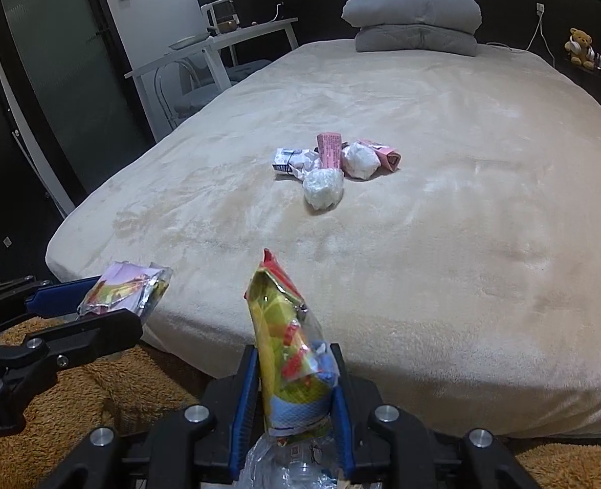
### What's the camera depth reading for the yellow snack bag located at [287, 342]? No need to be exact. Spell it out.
nine centimetres

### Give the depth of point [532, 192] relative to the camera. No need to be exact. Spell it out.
thirty-four centimetres

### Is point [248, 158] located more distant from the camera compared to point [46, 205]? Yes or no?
no

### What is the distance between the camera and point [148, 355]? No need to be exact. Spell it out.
forty-six centimetres

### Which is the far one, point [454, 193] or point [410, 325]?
point [454, 193]

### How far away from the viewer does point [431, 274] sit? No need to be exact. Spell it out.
thirty centimetres

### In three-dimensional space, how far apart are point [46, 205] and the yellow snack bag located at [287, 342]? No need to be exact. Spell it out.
one hundred forty-three centimetres

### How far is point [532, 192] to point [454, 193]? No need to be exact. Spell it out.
thirteen centimetres

